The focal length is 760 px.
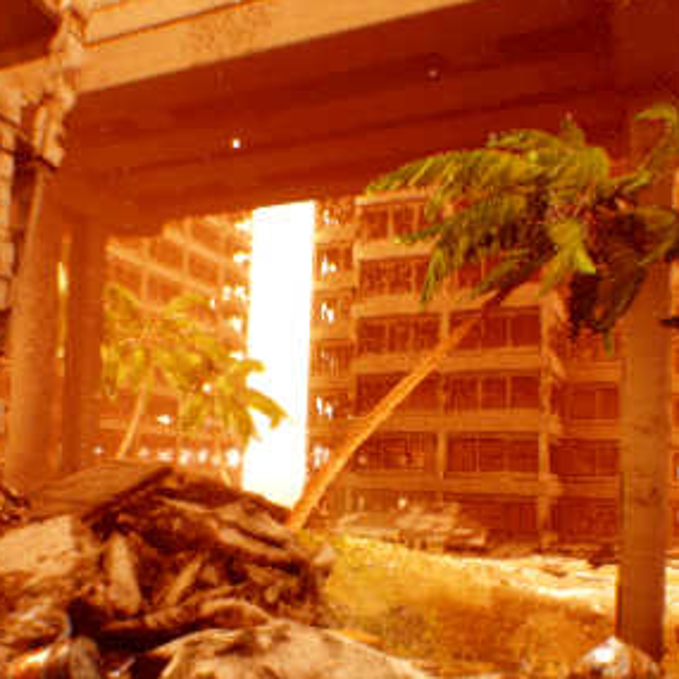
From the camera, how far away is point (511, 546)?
33.9 meters

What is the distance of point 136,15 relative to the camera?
87.5ft

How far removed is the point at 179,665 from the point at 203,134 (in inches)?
1125

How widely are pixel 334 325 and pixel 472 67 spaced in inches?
917

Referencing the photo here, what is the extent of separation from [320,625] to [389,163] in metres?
26.2

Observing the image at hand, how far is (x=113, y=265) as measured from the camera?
5417cm

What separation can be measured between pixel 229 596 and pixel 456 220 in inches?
360

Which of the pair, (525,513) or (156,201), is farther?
(525,513)

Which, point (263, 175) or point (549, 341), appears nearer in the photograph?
point (263, 175)

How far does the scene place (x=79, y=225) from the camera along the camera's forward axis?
117ft

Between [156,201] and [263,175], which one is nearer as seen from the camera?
[263,175]

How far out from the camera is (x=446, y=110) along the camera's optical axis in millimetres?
27934

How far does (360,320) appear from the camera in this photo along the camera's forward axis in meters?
41.0

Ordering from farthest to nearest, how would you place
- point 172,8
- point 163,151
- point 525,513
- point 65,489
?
point 525,513, point 163,151, point 172,8, point 65,489

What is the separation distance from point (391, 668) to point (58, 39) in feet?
55.1

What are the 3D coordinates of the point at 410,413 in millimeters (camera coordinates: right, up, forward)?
(3615, -3987, 38780)

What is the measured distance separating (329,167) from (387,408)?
19.2 meters

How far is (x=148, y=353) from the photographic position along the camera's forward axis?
36.3m

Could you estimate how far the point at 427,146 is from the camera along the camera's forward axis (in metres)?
30.7

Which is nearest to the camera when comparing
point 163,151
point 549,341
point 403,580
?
point 403,580

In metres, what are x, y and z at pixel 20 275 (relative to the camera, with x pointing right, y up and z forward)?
(-6.49, 1.19, 15.74)

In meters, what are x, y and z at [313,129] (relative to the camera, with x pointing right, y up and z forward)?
(-1.00, 7.47, 29.66)

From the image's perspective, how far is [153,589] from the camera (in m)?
9.81
